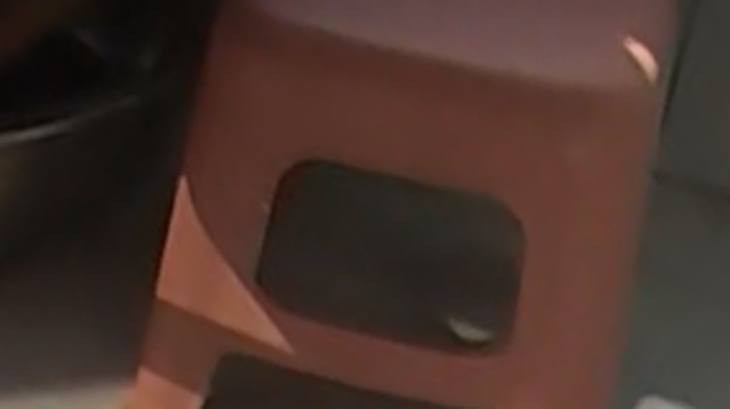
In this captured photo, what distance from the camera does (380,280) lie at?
1.027 metres

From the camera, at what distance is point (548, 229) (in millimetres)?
903

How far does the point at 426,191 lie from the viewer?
90.8 cm

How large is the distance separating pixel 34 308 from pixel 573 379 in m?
0.361

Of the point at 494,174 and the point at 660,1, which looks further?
the point at 660,1

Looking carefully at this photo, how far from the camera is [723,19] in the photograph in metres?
1.344

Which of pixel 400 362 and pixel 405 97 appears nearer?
pixel 405 97

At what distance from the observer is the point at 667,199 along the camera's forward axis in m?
1.349

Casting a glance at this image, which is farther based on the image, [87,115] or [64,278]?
[64,278]

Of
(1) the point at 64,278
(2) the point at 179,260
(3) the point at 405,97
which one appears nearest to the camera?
(3) the point at 405,97

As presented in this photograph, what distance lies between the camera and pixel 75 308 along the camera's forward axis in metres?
1.071

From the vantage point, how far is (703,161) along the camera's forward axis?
1448 millimetres

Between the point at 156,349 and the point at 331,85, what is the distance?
0.728 ft

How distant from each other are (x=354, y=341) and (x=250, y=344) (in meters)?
0.060

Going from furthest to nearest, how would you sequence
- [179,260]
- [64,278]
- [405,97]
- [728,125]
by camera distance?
[728,125], [64,278], [179,260], [405,97]

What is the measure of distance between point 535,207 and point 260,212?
0.152 metres

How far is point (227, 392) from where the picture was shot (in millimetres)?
958

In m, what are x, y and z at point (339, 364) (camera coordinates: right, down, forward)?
(-0.015, 0.092, 0.932)

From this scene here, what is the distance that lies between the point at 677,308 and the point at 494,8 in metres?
0.470

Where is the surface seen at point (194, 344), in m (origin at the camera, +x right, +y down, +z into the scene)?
(-0.099, 0.081, 0.940)

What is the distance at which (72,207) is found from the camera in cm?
100.2

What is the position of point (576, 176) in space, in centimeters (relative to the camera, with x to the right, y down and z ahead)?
(11.4, -1.5, 88.2)

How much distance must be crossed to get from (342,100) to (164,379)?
0.769 feet
